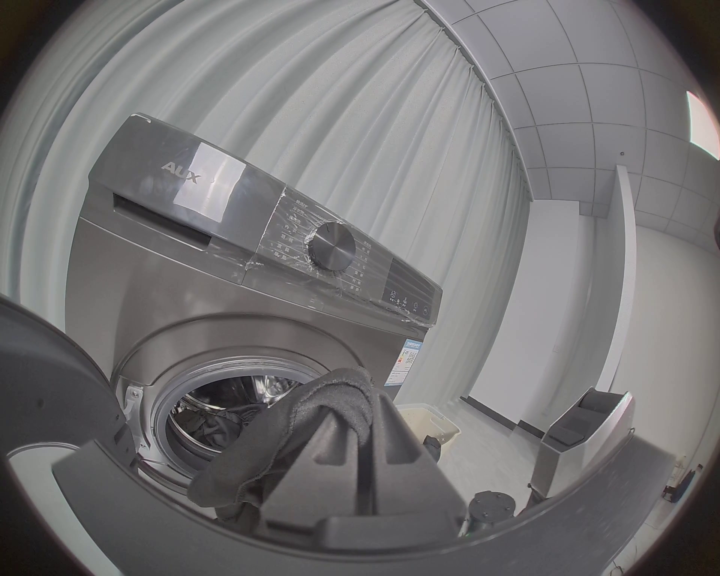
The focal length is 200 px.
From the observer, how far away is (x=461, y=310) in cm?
136.1

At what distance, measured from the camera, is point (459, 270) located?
3.993ft

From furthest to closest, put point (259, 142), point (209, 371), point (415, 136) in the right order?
point (415, 136) > point (259, 142) > point (209, 371)

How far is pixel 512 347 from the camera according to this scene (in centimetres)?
187.7

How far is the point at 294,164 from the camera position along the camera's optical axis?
1.939 ft

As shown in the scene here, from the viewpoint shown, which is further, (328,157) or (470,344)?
(470,344)

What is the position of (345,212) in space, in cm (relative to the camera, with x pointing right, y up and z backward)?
(-5.4, 29.3, -73.5)

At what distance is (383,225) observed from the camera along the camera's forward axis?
80.7 centimetres

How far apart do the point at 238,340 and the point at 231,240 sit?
12.3cm

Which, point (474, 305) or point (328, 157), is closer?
point (328, 157)

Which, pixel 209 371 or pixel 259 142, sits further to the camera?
pixel 259 142

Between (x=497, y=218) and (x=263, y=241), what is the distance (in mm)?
1888

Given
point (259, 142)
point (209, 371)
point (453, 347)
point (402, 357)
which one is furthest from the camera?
point (453, 347)

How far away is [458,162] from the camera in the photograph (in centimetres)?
101.7

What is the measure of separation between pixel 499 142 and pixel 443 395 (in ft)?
8.155

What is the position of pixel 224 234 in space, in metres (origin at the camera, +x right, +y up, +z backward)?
(-0.134, 0.053, -0.166)

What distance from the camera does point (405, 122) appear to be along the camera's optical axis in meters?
0.783

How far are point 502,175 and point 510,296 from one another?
4.718ft

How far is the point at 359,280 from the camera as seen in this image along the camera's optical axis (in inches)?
10.80

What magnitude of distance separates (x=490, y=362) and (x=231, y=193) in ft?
8.940

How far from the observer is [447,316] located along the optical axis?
1.271m

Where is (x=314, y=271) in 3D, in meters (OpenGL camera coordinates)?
(-0.054, 0.019, -0.230)

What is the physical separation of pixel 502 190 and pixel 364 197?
1.569m
